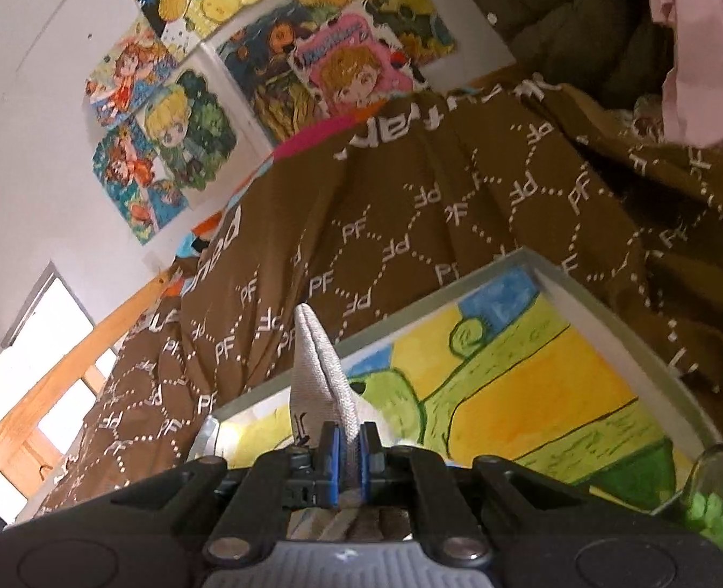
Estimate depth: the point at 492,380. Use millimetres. 264 mm
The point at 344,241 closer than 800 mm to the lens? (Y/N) Y
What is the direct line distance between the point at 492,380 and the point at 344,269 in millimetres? 239 mm
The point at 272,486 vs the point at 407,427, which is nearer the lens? the point at 272,486
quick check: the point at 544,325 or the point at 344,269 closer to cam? the point at 544,325
